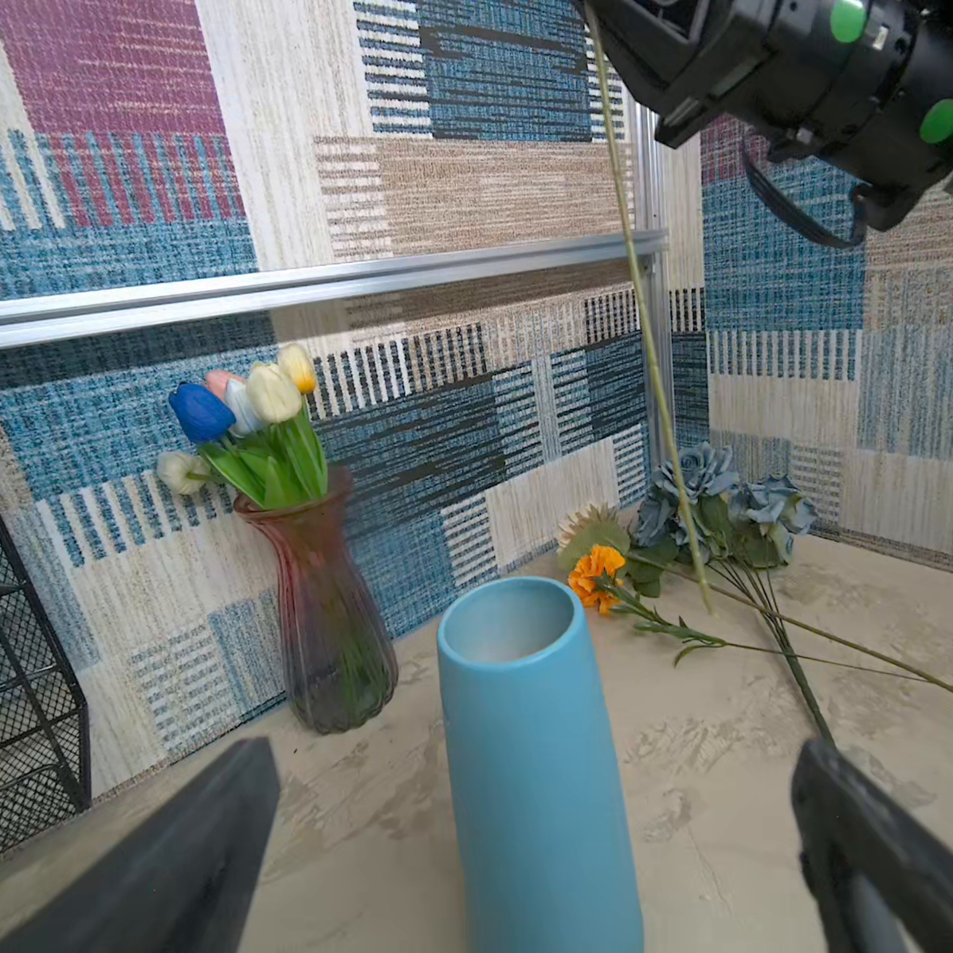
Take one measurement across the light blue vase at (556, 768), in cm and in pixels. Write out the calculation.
True size ≈ 7.8 cm
Edge pixels: (451, 781), (616, 762)
Size in the image = √((616 - 451)² + (781 - 762)²) = 166 px
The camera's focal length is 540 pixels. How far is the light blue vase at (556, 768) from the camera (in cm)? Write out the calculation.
Distance from the camera = focal length × true size / size in the image = 540 × 7.8 / 166 = 25.4 cm
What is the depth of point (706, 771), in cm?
41.3
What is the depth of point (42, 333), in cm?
38.4
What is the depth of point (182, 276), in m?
0.475
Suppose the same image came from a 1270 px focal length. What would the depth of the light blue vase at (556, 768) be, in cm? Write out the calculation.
Distance from the camera = focal length × true size / size in the image = 1270 × 7.8 / 166 = 59.7 cm
